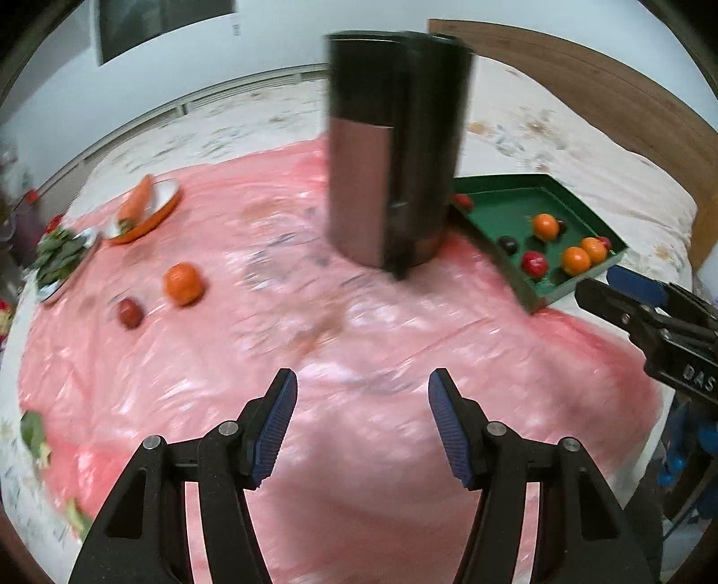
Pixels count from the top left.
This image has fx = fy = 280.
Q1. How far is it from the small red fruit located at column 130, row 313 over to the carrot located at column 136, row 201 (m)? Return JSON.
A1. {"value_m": 0.250}

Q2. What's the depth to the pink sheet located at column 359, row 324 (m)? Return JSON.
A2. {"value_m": 0.235}

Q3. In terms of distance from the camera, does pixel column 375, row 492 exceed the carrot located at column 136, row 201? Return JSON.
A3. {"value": false}

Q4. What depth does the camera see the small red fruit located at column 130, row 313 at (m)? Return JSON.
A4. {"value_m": 0.221}

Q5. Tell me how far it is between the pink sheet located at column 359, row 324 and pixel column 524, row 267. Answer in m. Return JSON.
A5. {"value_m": 0.194}

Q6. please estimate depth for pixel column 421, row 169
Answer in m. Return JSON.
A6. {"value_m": 0.151}

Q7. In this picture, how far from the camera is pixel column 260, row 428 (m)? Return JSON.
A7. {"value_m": 0.076}

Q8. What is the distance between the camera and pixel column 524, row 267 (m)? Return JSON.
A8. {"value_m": 0.265}

